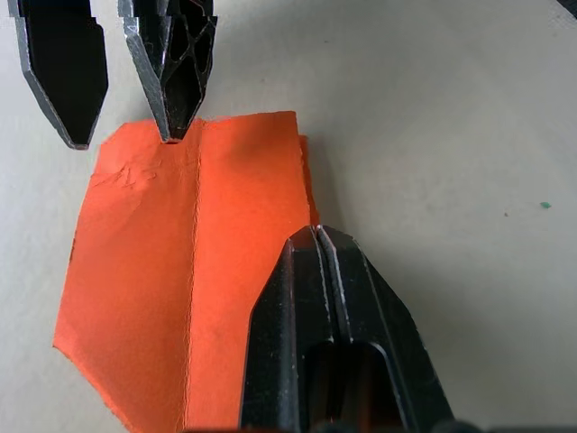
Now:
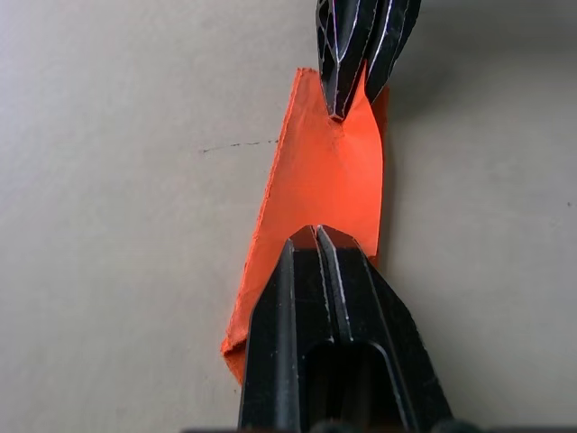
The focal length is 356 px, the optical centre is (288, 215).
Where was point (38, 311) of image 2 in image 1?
out of view
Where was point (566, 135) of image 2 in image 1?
[475, 145]
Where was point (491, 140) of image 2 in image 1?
[407, 171]
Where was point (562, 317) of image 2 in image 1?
[501, 342]
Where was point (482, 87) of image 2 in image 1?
[389, 115]
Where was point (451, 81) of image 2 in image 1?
[358, 118]
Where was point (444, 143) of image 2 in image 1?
[363, 189]
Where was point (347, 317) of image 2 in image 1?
on the gripper
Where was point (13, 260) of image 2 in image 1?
out of view
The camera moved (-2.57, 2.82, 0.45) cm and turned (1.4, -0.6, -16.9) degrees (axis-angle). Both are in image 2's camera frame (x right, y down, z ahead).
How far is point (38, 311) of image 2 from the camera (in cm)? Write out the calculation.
Match in image 1: out of view, so can't triangulate
Depth by eye ≈ 9.6 cm
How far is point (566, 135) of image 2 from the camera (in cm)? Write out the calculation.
Match in image 1: (475, 145)
Lens distortion: too large to triangulate
Depth by eye ≈ 12.9 cm
